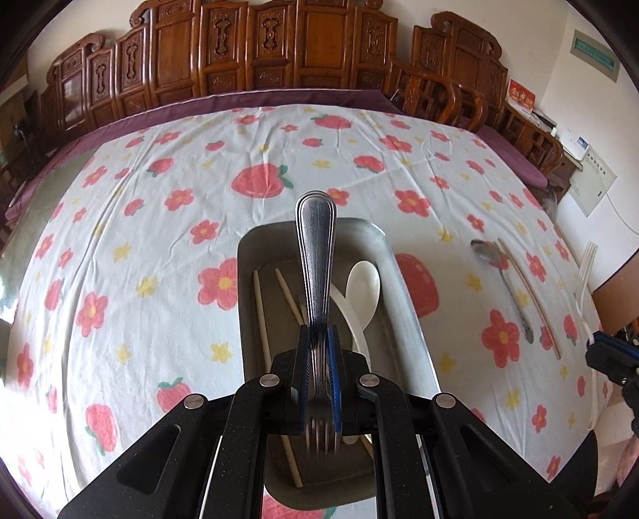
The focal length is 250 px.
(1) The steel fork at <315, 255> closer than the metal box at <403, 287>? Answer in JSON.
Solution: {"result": true}
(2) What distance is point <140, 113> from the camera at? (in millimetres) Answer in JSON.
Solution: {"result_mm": 743}
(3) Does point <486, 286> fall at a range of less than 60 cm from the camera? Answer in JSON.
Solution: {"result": true}
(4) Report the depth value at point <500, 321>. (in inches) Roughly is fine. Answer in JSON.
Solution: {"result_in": 9}
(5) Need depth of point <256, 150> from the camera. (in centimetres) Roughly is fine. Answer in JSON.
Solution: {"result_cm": 35}
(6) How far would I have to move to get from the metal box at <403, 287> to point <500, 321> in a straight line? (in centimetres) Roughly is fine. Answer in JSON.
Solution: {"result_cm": 17}
